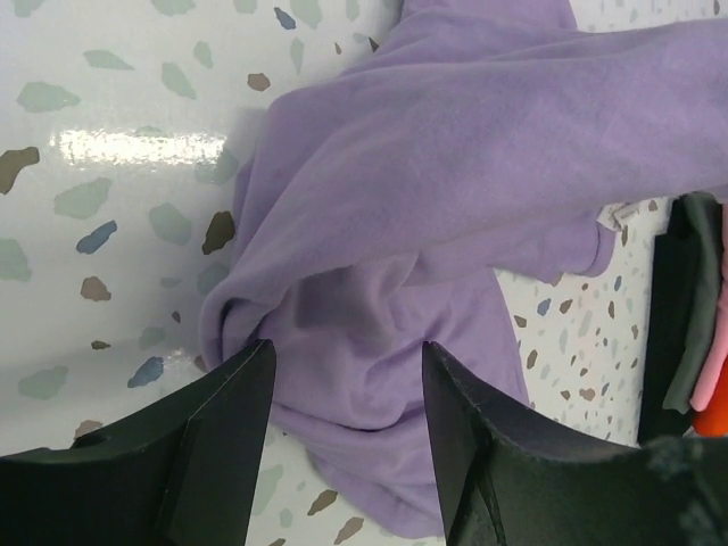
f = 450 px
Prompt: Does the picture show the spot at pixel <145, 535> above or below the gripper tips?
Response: below

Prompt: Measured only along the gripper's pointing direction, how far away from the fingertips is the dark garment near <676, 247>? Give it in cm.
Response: approximately 23.4 cm

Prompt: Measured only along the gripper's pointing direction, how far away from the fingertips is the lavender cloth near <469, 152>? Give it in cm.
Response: approximately 2.9 cm

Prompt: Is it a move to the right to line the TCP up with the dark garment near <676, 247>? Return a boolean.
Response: true

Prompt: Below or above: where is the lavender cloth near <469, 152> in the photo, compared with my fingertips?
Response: above

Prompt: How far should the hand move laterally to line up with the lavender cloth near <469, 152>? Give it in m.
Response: right: 0.036 m

